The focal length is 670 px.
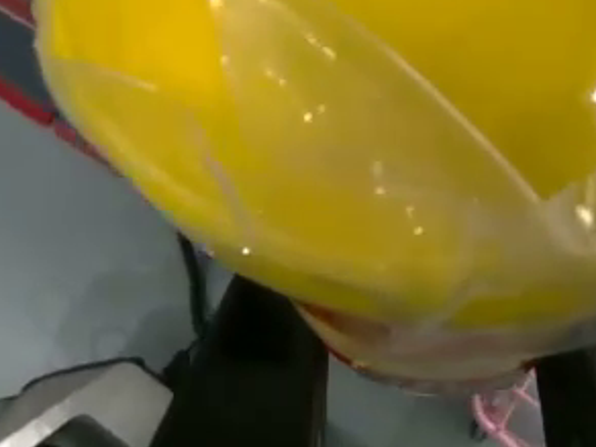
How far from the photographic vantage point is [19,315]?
4.043ft

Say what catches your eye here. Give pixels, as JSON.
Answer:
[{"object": "lid", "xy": [454, 62]}]

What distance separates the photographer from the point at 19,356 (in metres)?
1.212

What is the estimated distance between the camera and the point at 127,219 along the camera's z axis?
124.5 cm

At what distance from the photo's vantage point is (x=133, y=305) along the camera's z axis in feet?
3.949

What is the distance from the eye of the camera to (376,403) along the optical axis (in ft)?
3.765

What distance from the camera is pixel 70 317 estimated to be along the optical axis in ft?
3.987

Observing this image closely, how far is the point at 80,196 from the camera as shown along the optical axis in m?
1.272
